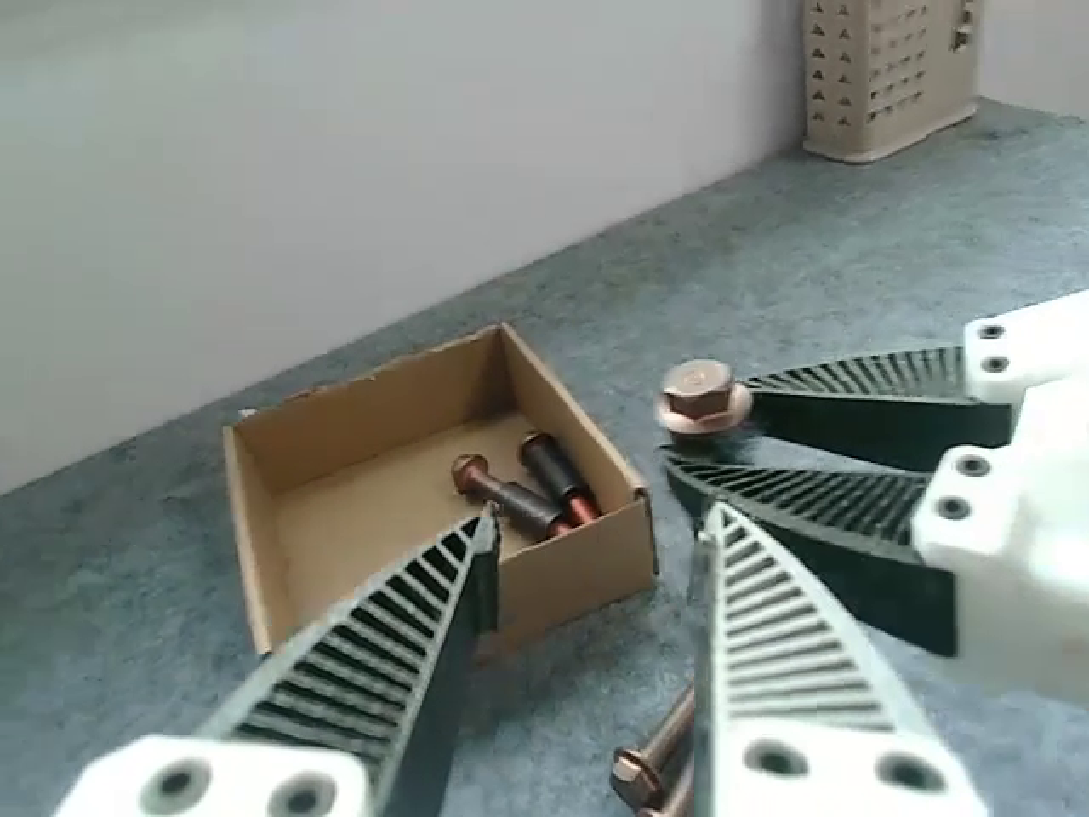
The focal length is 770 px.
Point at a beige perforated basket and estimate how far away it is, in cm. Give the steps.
Pixel: (889, 70)
Opposite edges: (805, 81), (977, 81)
Apparent size = 977 - 805 = 172 px
Physical size: about 12.6 cm
Depth = focal length * physical size / apparent size = 770 * 12.6 / 172 = 56.4 cm
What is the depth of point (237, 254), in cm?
45.0
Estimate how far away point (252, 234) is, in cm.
44.8
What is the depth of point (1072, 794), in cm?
23.2
